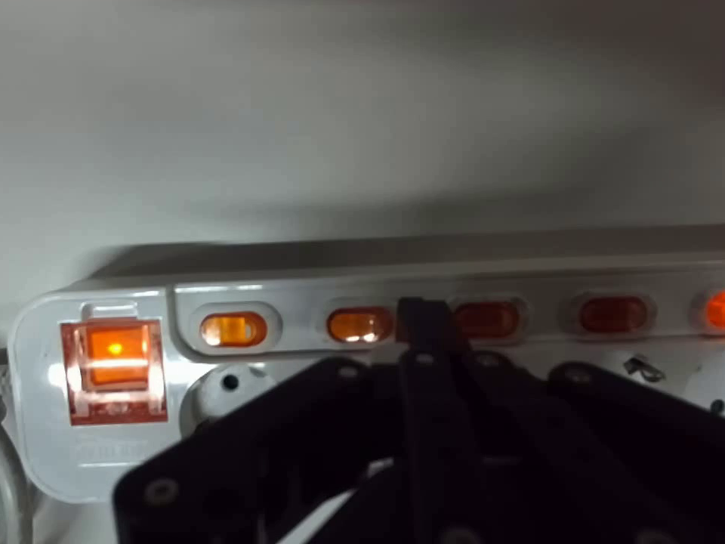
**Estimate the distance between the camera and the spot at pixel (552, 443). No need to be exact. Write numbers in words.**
Nine centimetres

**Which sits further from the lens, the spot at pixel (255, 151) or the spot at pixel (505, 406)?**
The spot at pixel (255, 151)

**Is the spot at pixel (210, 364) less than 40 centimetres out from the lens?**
Yes

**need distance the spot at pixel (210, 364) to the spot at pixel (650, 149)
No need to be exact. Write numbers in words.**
Seventeen centimetres

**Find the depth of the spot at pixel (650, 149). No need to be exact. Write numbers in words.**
Twenty-one centimetres

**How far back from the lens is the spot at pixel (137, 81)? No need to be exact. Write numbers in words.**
Nineteen centimetres

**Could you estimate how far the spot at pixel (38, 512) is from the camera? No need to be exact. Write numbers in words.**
Twenty-one centimetres

